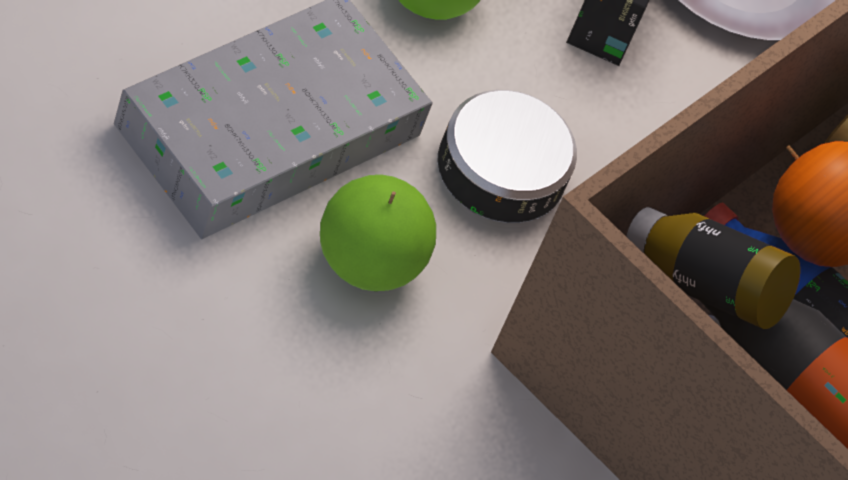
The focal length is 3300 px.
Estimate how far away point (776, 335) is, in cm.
193.4
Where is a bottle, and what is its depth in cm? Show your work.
Position in the image: (719, 264)
Edge pixels: (630, 226), (792, 298)
Size in the image = √((792 − 630)² + (298 − 226)²) = 177 px
Physical size ≈ 10.4 cm
Distance = focal length × physical size ÷ size in the image = 3300 × 10.4 ÷ 177 = 193.9 cm
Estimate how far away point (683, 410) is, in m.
1.920
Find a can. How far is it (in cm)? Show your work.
Position in the image: (507, 156)
Edge pixels: (446, 128), (567, 184)
Size in the image = √((567 − 446)² + (184 − 128)²) = 133 px
Physical size ≈ 8.4 cm
Distance = focal length × physical size ÷ size in the image = 3300 × 8.4 ÷ 133 = 208.4 cm
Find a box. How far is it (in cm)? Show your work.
Position in the image: (271, 114)
Edge pixels: (149, 170), (393, 54)
Size in the image = √((393 − 149)² + (170 − 54)²) = 270 px
Physical size ≈ 17.7 cm
Distance = focal length × physical size ÷ size in the image = 3300 × 17.7 ÷ 270 = 216.3 cm
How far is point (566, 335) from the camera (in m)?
1.967
